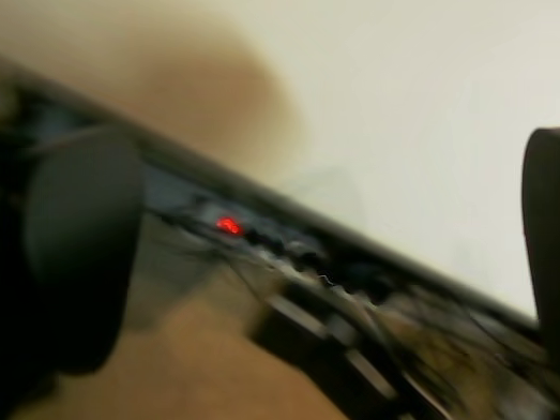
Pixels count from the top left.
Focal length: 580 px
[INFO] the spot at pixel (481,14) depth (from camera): 7.0 inches
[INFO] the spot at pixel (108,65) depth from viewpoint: 7.3 inches
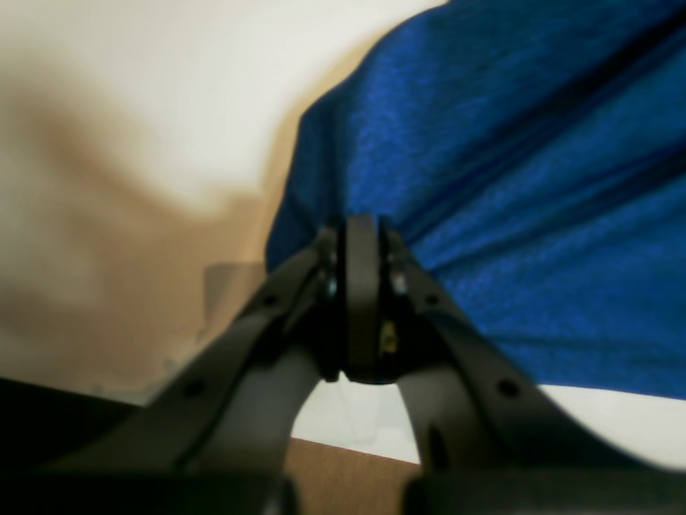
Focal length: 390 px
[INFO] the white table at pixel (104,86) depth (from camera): 6.8 inches
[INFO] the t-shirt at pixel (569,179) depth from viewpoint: 5.3 inches
